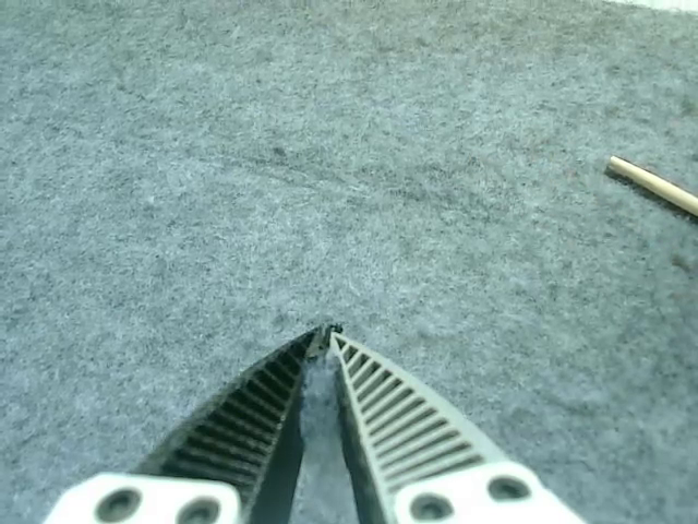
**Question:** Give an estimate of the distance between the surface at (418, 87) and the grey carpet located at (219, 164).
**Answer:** 3.9 in

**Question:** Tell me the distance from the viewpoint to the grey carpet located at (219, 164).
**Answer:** 8.8 in

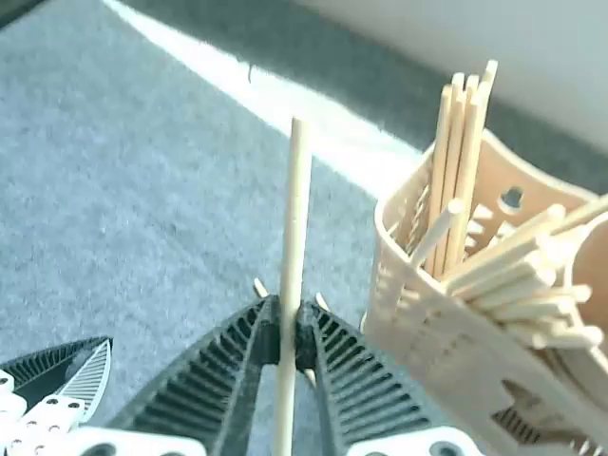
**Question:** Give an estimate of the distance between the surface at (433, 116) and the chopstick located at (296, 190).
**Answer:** 13.5 in

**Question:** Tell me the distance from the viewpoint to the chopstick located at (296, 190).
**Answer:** 4.5 in

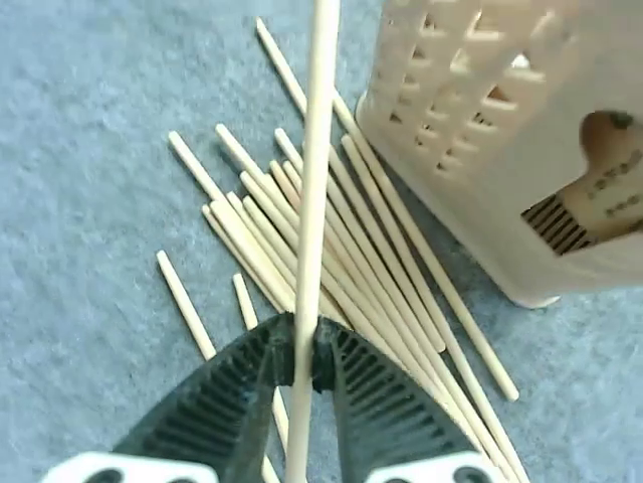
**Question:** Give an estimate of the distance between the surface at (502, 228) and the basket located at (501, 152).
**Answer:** 1.8 in

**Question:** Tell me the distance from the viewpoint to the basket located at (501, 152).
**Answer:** 6.3 in

